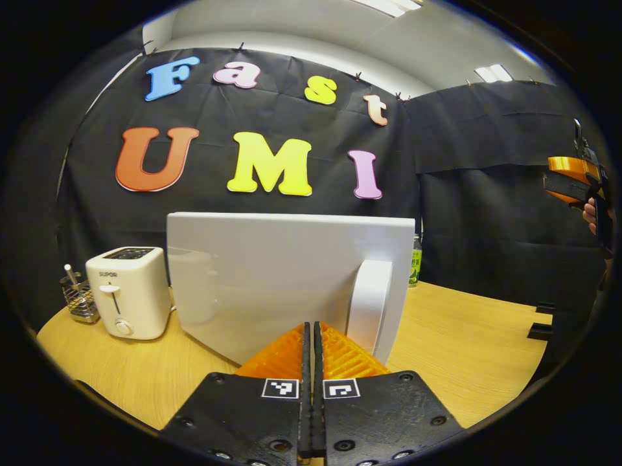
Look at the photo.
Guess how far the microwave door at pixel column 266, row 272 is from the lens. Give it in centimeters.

17.2 centimeters

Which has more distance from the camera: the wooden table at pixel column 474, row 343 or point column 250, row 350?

The wooden table at pixel column 474, row 343

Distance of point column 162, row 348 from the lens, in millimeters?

216 millimeters

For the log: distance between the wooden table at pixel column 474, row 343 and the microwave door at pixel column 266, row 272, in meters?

0.415 meters

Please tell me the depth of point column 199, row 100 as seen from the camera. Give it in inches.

22.8 inches

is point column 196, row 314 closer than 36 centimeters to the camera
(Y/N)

Y

